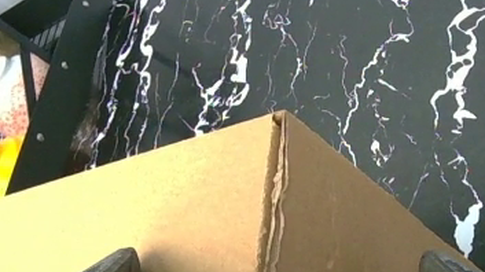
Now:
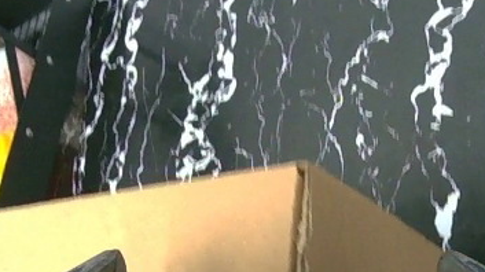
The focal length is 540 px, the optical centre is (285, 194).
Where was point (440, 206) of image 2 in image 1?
[460, 218]
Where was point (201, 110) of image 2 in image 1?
[212, 115]
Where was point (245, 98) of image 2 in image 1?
[257, 103]
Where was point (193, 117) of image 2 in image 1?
[203, 123]
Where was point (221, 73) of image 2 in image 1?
[234, 78]
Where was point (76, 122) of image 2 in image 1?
[89, 129]
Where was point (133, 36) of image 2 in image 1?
[149, 41]
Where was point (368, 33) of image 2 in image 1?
[387, 35]
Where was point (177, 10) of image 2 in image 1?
[193, 14]
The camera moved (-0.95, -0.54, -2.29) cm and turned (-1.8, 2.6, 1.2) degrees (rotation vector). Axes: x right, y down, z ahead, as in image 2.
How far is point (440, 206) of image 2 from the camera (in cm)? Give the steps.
Same point in image 1: (460, 218)
Lens distortion: small
With the camera's turn undone = (460, 218) rotated by (1.8, -2.6, -1.2) degrees = (433, 197)
Parallax in y = 197 - 206 = -9 px, too small to triangulate
Depth by eye ≈ 31.5 cm
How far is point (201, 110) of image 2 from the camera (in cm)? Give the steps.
Same point in image 1: (212, 115)
Lens distortion: small
With the camera's turn undone = (212, 115) rotated by (1.8, -2.6, -1.2) degrees = (185, 99)
Parallax in x = 185 - 201 = -16 px
Pixels from centre = 185 - 285 = -100 px
Depth = (focal length * move right - pixels from centre * move ahead) / parallax = (540 * (-0.95) - (-100) * (-2.29)) / (-16) = (-513 - 229) / (-16) = -742 / (-16) = 46.4 cm
